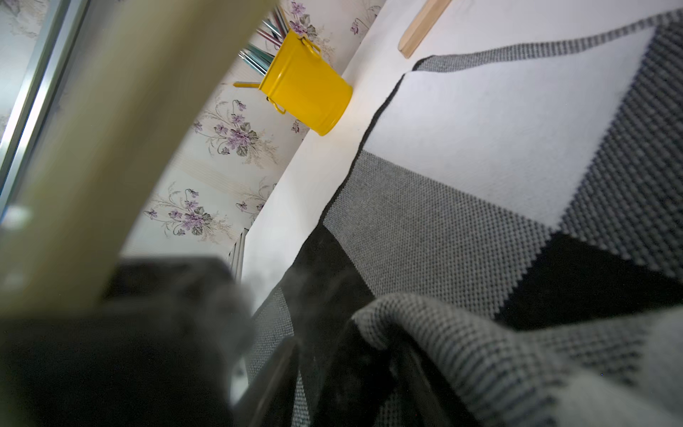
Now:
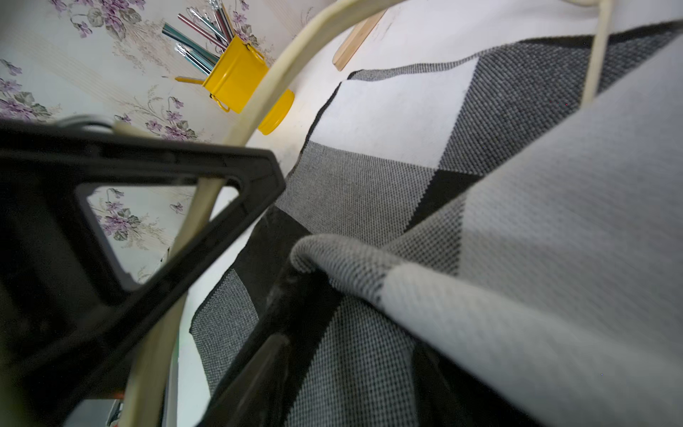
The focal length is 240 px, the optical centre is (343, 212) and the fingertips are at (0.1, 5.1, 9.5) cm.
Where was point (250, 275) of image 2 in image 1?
[292, 307]
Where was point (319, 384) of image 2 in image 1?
out of view
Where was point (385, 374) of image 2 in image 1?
out of view
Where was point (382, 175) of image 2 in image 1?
[456, 217]
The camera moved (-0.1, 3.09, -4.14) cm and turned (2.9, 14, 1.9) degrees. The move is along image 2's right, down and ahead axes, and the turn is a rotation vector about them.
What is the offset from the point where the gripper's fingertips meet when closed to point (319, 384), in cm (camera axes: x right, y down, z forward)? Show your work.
In image 1: out of view, so can't triangulate
Estimated depth ≈ 10.9 cm
Right of the camera ≈ -1.1 cm
Down from the camera ≈ 7.3 cm
From the fingertips = (right, down, depth) - fingertips = (-1.1, 7.3, 10.9) - (0.1, 5.1, 9.5) = (-1.2, 2.2, 1.4) cm
Would closing now pinch that exact spot? no
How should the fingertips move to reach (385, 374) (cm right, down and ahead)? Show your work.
In image 1: out of view, so can't triangulate
Estimated depth ≈ 9.6 cm
Right of the camera ≈ 1.7 cm
Down from the camera ≈ 6.0 cm
From the fingertips = (right, down, depth) - fingertips = (1.7, 6.0, 9.6) - (0.1, 5.1, 9.5) = (1.6, 0.9, 0.1) cm
Would closing now pinch that exact spot? yes
